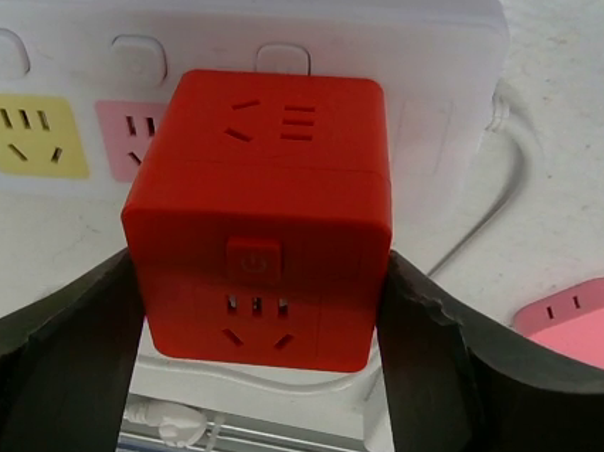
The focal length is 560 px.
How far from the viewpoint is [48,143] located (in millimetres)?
178

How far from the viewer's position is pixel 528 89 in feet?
0.617

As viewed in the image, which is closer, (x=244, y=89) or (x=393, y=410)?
(x=393, y=410)

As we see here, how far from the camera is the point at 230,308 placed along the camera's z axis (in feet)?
0.452

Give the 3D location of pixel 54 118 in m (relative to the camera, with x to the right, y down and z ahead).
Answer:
(-0.078, -0.034, 0.171)

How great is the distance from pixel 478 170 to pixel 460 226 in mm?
30

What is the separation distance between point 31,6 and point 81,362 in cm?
10.3

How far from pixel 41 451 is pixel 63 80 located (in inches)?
4.48

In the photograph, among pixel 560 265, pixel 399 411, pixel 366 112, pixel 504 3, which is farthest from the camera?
pixel 560 265

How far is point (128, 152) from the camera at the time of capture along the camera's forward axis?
0.178 meters

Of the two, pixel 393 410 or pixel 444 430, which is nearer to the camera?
pixel 444 430

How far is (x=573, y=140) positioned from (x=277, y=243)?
0.136 metres

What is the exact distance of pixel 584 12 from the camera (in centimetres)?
16.8

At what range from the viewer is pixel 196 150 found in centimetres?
13.0

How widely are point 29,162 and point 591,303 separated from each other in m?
0.237

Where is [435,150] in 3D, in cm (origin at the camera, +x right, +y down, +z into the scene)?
(4.1, -2.3, 17.2)

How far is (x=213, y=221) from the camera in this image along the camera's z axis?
0.119 metres

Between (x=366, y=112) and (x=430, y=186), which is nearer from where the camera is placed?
(x=366, y=112)

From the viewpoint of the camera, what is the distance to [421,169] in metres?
0.178

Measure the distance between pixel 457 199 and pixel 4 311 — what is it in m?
0.259

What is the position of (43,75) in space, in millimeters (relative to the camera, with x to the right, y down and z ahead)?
(-77, -45, 161)

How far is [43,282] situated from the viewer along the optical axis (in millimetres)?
287

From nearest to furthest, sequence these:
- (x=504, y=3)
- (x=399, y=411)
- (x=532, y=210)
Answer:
1. (x=399, y=411)
2. (x=504, y=3)
3. (x=532, y=210)
